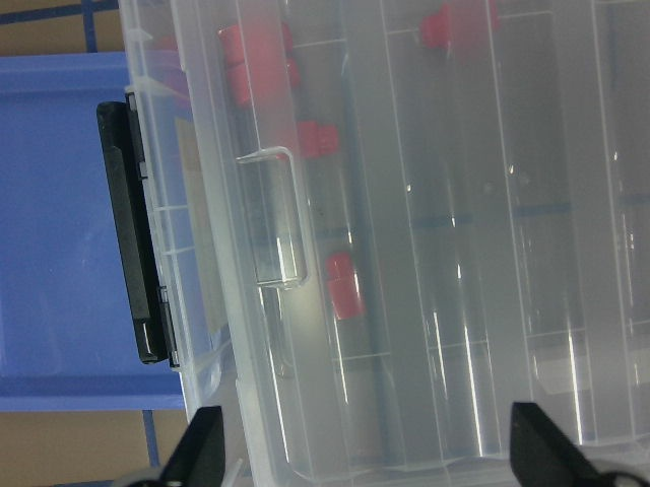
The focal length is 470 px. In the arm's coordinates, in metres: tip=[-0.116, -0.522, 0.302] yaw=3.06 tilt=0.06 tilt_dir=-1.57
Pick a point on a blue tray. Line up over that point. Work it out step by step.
Blue tray: pixel (68, 352)
Going straight down, the gripper lands at: (344, 287)
Gap right in the image ~ -0.279 m
Gap up in the image ~ -0.064 m
Image right, in the arm's axes = (cos(yaw), sin(yaw)) = (cos(3.06), sin(3.06)) = (-0.997, 0.082)
Image up, in the arm's axes = (-sin(yaw), cos(yaw)) = (-0.082, -0.997)
Move = gap right * image right + gap up * image up = -0.279 * (-0.997, 0.082) + (-0.064) * (-0.082, -0.997) = (0.283, 0.041) m
Target = tip + move = (-0.116, -0.522) + (0.283, 0.041) = (0.167, -0.481) m
Distance to move = sqrt(0.283**2 + 0.041**2) = 0.286 m
Lined up before the move (within 0.02 m)? 0.286 >= 0.02, so no
